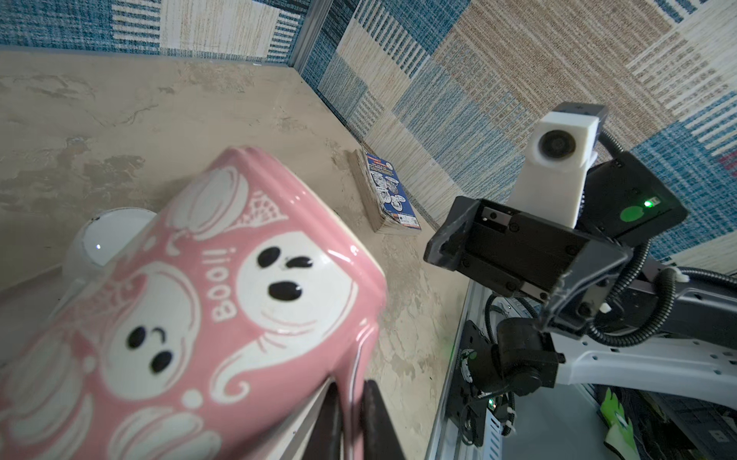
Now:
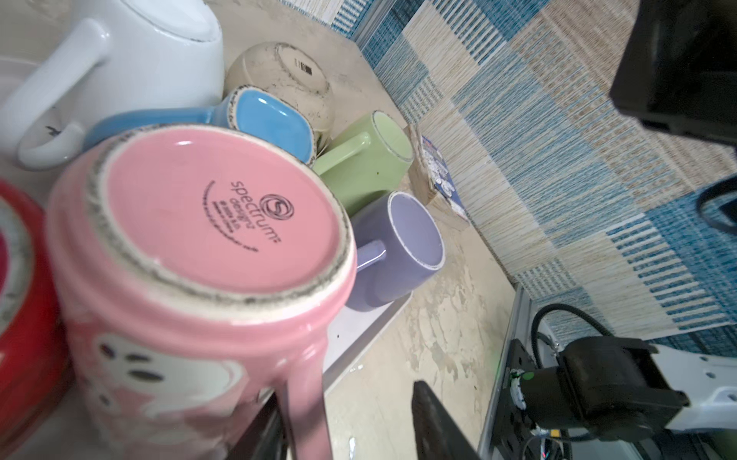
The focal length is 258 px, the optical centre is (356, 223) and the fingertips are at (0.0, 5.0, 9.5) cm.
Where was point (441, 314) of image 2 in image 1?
[399, 327]
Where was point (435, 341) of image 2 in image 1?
[394, 353]
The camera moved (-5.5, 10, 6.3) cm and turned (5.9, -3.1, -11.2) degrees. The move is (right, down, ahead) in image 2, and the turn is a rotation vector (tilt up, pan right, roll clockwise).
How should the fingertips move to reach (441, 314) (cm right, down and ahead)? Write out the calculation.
In image 1: (399, 327)
Lens distortion: small, but non-square pixels can throw off triangulation
Estimated depth ≈ 32.9 cm
Right of the camera ≈ 10.9 cm
Down from the camera ≈ 11.0 cm
Offset = (right, down, depth) − fingertips = (10.9, 11.0, 32.9) − (0.0, 5.0, 9.5) = (10.9, 6.0, 23.4) cm
Between the fingers? no
